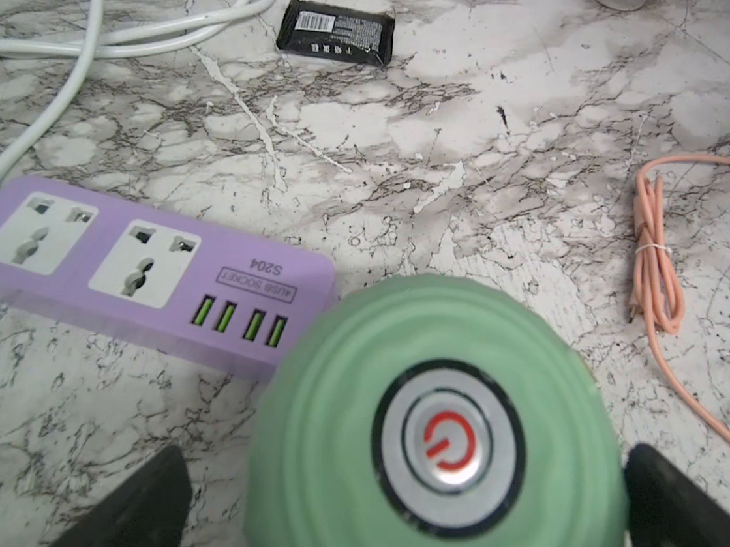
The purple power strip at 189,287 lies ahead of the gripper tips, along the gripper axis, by 8 centimeters.
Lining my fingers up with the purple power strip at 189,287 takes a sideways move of 8 centimeters left.
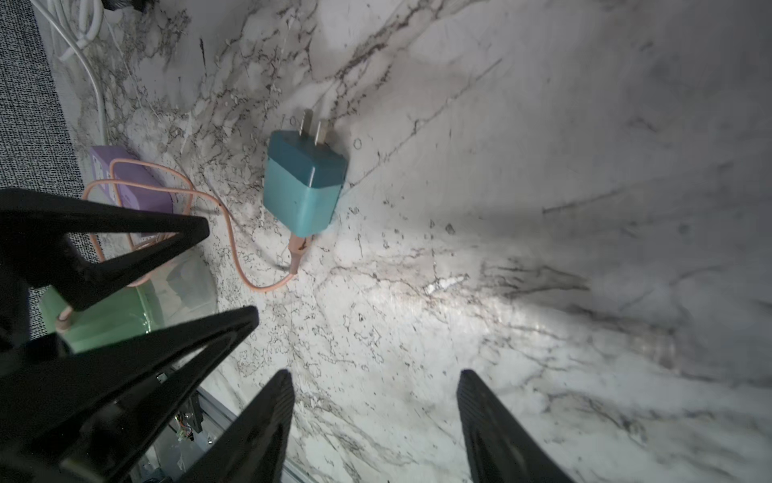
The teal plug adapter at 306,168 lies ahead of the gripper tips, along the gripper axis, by 8 centimeters.
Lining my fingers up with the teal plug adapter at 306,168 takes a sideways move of 4 centimeters left.
